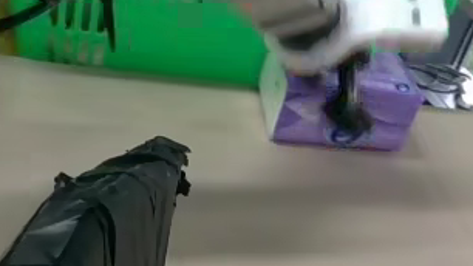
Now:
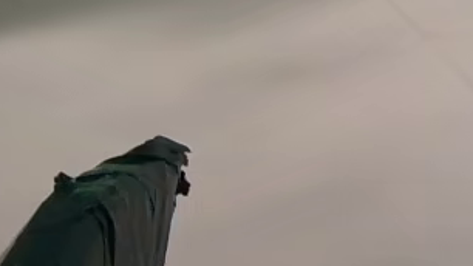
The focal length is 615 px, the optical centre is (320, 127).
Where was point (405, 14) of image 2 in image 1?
out of view
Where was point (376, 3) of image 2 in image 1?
out of view
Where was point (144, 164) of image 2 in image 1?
on the gripper
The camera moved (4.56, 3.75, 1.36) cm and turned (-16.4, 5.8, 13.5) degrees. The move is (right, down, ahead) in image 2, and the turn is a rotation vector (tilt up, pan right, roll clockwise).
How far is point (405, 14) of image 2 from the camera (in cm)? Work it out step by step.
In image 1: out of view, so can't triangulate
Depth by eye ≈ 41.1 cm
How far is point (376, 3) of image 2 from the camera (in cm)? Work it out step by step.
In image 1: out of view, so can't triangulate
Depth by eye ≈ 41.6 cm
